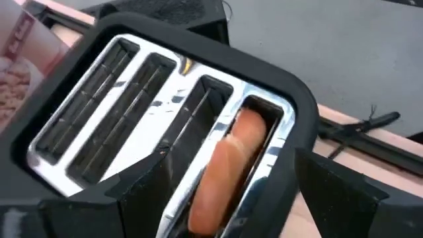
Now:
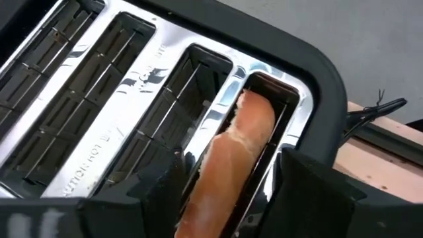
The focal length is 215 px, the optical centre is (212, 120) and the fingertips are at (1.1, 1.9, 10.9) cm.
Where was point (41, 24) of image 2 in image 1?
[96, 62]
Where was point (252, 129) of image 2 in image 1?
[244, 136]
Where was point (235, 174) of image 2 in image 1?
[231, 169]
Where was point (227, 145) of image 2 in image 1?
[225, 148]
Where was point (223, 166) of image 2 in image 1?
[221, 163]
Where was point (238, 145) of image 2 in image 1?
[234, 148]
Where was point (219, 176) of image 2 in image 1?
[219, 170]
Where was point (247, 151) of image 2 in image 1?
[240, 153]
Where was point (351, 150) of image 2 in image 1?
[351, 160]
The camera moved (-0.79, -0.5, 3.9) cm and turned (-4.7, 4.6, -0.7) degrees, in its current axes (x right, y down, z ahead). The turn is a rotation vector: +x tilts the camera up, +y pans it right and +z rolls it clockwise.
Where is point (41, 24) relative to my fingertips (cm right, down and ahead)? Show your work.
Match in image 1: (96, 62)
Lens distortion: small
Corrected for the turn = (96, 62) rotated by (4.7, -4.6, 0.7) degrees = (70, 38)
Shift in x = 70 − 41 = 29 px
Pixels from centre = 70 − 212 = -142 px
Depth = (focal length × move right − pixels from centre × move ahead) / shift = (215 × (-0.79) − (-142) × 3.9) / 29 = (-169.85 − (-553.8)) / 29 = 383.95 / 29 = 13.2 cm
Right of the camera = (x − centre x) × depth / focal length = (41 − 212) × 13.2 / 215 = -10.5 cm
Down from the camera = (y − centre y) × depth / focal length = (24 − 120) × 13.2 / 215 = -5.9 cm
From the fingertips = (right, down, depth) − fingertips = (-10.5, -5.9, 13.2) − (1.1, 1.9, 10.9) = (-11.6, -7.8, 2.3) cm
Between the fingers? no
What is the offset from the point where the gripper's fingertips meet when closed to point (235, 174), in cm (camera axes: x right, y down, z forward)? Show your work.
Match in image 1: (231, 169)
Lens distortion: small
Corrected for the turn = (231, 169) rotated by (4.7, -4.6, 0.7) degrees = (213, 151)
Shift in y = 151 − 174 = -23 px
Pixels from centre = 151 − 120 = 31 px
Depth = (focal length × move down − pixels from centre × move ahead) / shift = (215 × (-0.5) − 31 × 3.9) / (-23) = (-107.5 − 120.9) / (-23) = -228.4 / (-23) = 9.9 cm
Right of the camera = (x − centre x) × depth / focal length = (235 − 212) × 9.9 / 215 = 1.1 cm
Down from the camera = (y − centre y) × depth / focal length = (174 − 120) × 9.9 / 215 = 2.5 cm
From the fingertips = (right, down, depth) − fingertips = (1.1, 2.5, 9.9) − (1.1, 1.9, 10.9) = (0.0, 0.6, -1.0) cm
Between the fingers? yes
